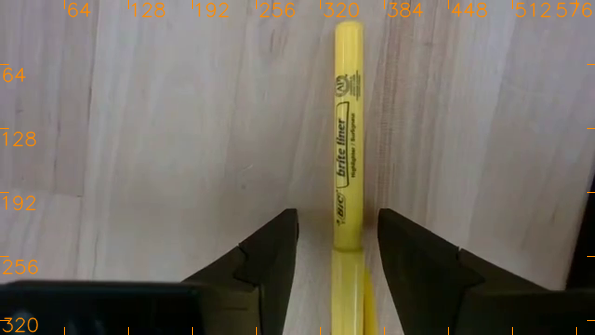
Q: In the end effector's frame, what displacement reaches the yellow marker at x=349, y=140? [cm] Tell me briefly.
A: 0.6cm right, 3.1cm up and 0.2cm back to reach the yellow marker at x=349, y=140.
